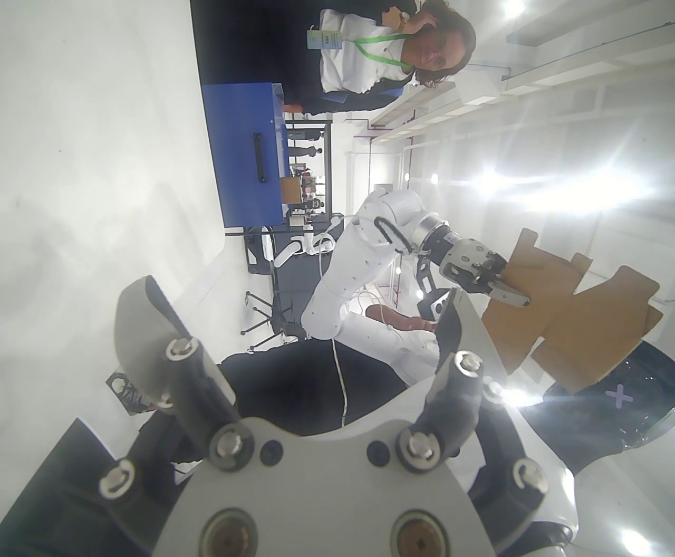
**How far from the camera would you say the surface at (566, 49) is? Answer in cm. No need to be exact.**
Around 266 cm.

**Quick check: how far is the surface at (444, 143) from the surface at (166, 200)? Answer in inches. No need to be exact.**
Around 256 in.

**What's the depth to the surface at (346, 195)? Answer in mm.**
Around 6990 mm.

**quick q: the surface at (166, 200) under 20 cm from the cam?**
No.

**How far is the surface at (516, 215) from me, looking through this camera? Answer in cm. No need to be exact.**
Around 403 cm.

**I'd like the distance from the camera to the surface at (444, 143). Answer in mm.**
Around 5498 mm.

